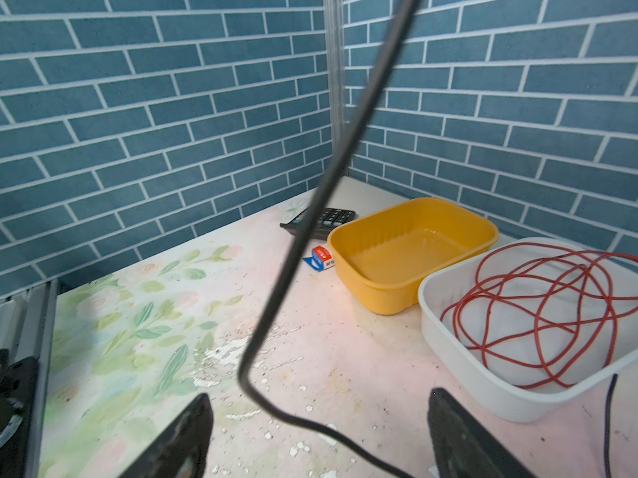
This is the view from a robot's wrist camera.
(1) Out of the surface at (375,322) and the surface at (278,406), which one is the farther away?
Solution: surface at (375,322)
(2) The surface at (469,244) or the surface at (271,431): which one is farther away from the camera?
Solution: surface at (469,244)
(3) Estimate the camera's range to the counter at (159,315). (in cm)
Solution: 42.0
